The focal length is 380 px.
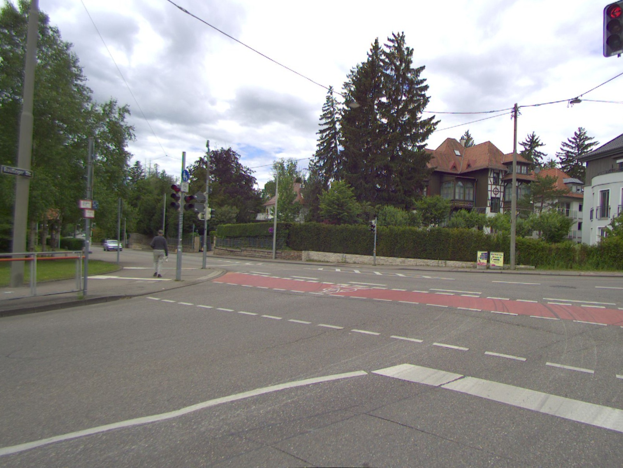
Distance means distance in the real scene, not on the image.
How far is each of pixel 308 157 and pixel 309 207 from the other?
804cm

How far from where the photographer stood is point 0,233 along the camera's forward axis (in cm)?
2240

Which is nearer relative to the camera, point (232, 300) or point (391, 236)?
point (232, 300)

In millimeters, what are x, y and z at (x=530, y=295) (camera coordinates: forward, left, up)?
(9569, -5686, -1536)

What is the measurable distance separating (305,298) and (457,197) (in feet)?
152

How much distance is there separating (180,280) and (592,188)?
35848mm

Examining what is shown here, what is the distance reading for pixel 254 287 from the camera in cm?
1130

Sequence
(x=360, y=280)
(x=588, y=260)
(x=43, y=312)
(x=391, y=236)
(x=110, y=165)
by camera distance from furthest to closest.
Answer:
(x=391, y=236)
(x=588, y=260)
(x=110, y=165)
(x=360, y=280)
(x=43, y=312)

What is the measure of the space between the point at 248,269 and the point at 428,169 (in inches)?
1240

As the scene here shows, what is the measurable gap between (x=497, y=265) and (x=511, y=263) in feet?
2.95

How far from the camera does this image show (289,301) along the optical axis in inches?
349

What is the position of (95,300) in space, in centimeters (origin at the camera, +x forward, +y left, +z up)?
(933, 504, -150)

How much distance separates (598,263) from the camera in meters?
22.5

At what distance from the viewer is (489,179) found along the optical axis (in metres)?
49.4

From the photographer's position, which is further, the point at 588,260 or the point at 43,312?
the point at 588,260

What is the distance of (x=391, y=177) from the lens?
40.6 meters

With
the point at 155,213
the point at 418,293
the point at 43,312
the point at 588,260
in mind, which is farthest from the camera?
the point at 155,213

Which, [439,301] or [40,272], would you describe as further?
[40,272]

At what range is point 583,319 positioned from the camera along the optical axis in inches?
265

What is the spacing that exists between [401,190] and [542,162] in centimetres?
4884

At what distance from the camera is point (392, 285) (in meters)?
11.6

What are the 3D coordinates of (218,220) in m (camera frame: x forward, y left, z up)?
(53.30, 12.58, 1.71)

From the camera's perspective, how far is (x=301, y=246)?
34.0 m
